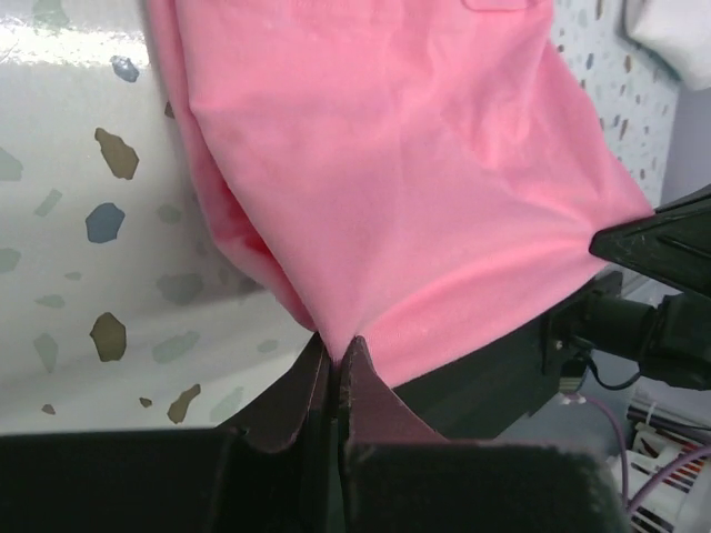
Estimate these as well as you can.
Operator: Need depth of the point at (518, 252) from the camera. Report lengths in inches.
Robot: 9.0
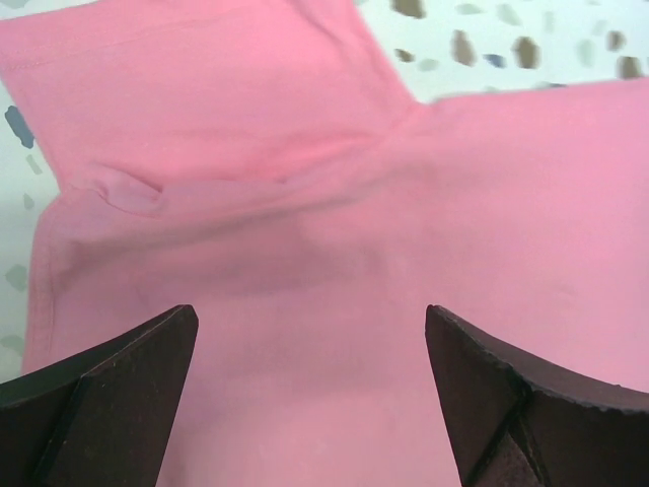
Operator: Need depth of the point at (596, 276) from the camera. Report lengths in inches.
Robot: 10.0
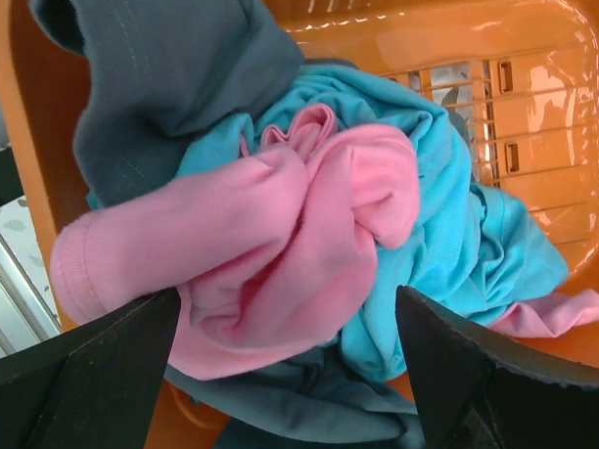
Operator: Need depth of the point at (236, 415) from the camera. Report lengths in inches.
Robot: 6.7
